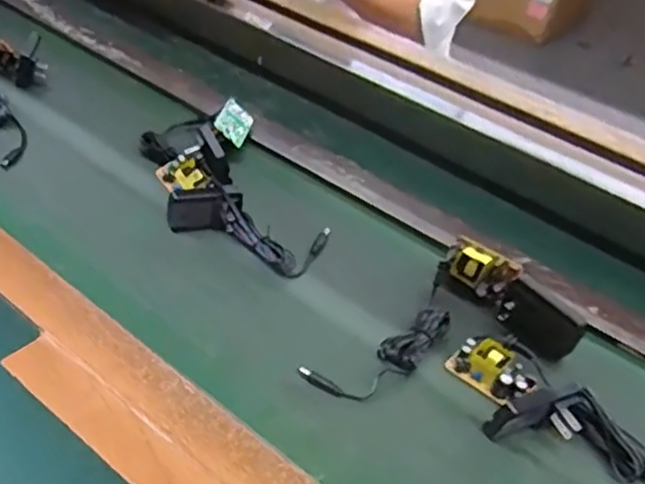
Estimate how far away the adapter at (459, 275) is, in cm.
55.3
